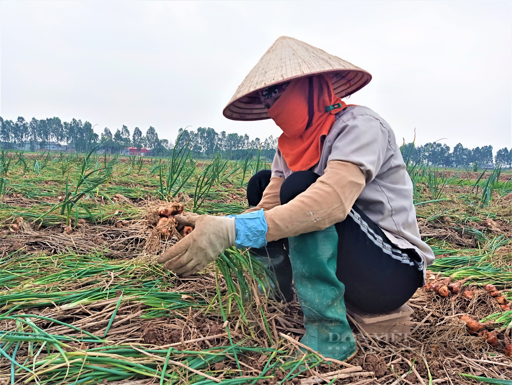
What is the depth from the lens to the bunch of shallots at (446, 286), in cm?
152.1
